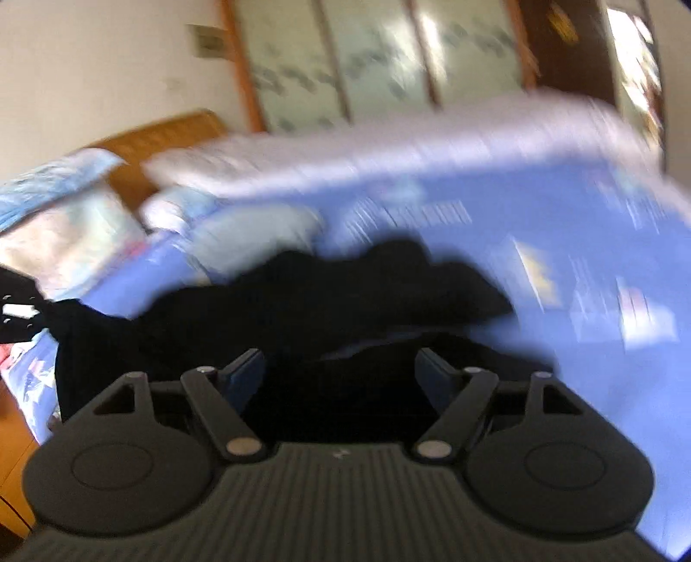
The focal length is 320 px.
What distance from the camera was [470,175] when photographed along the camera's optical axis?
2.924ft

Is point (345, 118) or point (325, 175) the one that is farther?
point (345, 118)

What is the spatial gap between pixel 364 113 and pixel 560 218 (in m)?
1.952

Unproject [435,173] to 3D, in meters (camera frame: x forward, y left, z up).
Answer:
(0.968, -0.310, 0.336)

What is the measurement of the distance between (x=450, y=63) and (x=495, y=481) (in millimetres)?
2461

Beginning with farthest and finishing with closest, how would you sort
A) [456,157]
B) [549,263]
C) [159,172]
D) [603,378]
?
[159,172]
[456,157]
[549,263]
[603,378]

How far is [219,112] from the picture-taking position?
1882 millimetres

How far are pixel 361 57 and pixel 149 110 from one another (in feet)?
4.878

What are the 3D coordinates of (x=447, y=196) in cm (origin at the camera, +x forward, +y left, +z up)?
(79.8, -28.7, 21.4)

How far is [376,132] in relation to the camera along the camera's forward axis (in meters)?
1.390

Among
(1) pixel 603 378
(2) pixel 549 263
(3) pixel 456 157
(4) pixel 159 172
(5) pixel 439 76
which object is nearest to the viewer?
(1) pixel 603 378

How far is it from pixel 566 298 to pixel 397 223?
428 millimetres

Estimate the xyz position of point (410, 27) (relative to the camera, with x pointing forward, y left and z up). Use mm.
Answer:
(1725, -507, 1760)

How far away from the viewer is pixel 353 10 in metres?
1.729

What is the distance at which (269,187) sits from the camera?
1212 millimetres

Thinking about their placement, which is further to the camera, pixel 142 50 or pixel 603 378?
pixel 142 50

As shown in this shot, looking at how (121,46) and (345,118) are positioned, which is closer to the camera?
(121,46)

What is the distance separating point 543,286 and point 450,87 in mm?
2067

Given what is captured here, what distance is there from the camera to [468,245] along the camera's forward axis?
576 mm

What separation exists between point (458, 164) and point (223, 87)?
184.8 cm

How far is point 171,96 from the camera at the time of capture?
1.477 metres

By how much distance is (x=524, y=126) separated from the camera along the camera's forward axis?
2.788 ft

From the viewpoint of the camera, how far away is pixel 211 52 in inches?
69.03
